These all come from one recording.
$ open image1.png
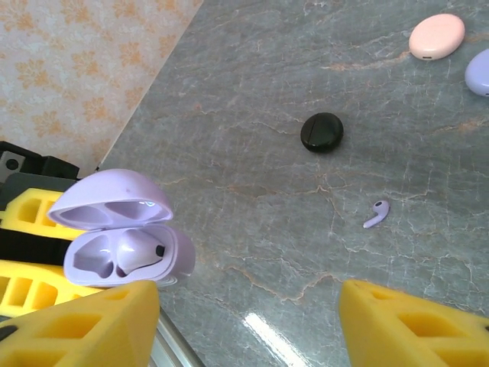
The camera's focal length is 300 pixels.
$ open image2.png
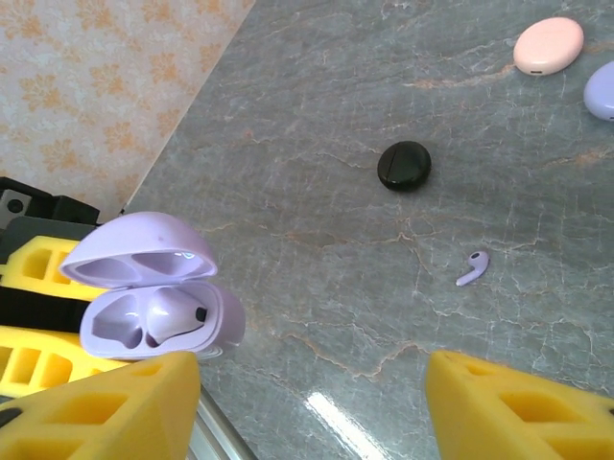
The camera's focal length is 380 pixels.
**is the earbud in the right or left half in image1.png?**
Right

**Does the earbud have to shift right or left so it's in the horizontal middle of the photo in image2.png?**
Left

